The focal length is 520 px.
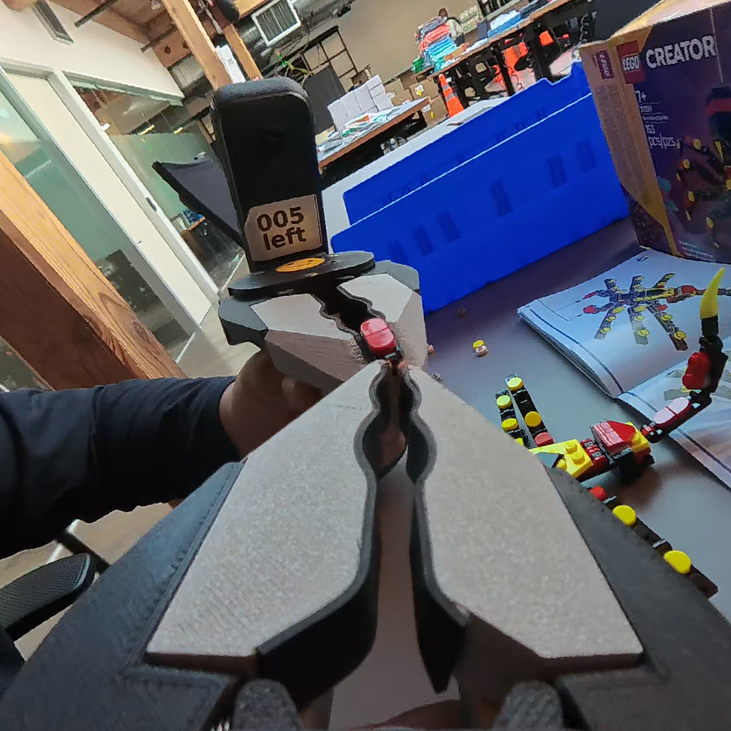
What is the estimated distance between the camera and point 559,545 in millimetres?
75

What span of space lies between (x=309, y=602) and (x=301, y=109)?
9.38 inches

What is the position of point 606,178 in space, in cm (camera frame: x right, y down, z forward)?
(19.3, -14.5, 42.1)

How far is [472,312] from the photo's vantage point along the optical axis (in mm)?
440

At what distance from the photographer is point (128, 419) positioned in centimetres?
40.2

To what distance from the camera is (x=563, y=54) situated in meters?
4.833

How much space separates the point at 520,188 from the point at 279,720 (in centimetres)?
42.9

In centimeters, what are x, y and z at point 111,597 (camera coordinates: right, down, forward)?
(-3.5, 3.2, 7.0)

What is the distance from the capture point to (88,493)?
415mm

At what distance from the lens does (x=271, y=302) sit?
233 mm

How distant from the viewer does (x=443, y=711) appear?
170mm

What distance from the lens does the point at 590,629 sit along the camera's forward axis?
0.206ft

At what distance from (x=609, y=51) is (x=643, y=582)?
0.324 m

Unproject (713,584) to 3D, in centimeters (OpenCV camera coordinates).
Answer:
(11.1, 7.0, 15.3)

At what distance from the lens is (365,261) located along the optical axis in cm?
26.4

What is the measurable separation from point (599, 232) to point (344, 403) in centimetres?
40.4
